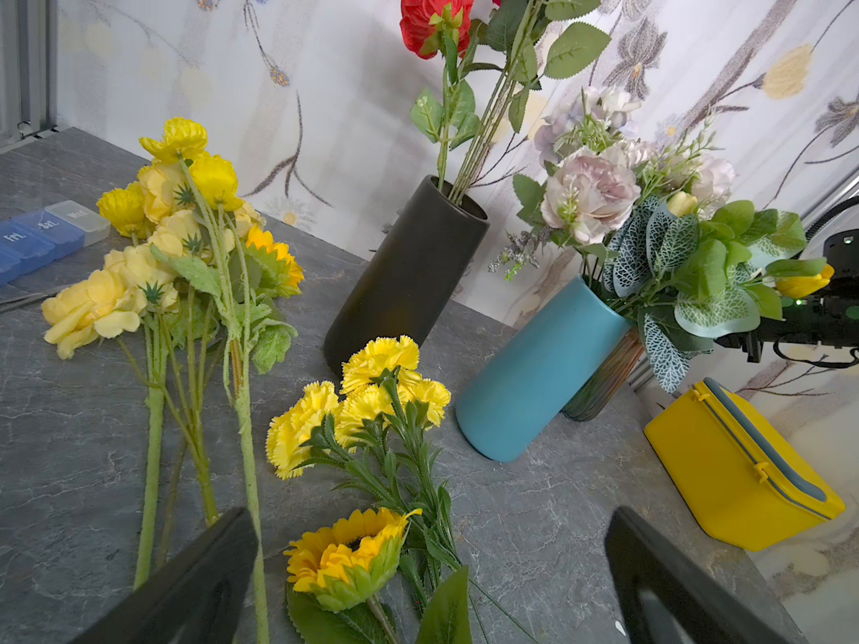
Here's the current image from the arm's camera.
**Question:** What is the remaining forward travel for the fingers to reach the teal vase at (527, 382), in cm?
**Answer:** About 24.5 cm, forward only.

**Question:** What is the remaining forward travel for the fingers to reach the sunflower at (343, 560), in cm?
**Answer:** About 6.9 cm, forward only.

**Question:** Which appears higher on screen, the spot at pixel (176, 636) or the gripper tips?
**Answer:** The gripper tips are higher in the photo.

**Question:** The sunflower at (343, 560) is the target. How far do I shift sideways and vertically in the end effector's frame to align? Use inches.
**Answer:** The in-plane displacement from the gripper axis to the sunflower at (343, 560) amounts to 1.9 in to the left and 5.0 in down.

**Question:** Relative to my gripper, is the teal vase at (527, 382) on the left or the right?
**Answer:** It's right for the teal vase at (527, 382).

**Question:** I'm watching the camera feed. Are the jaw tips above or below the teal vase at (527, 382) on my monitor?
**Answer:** In the image, the jaw tips are below the teal vase at (527, 382).

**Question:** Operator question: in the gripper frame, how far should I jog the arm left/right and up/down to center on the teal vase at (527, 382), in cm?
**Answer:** It's 10.5 cm to the right and 13.4 cm down.

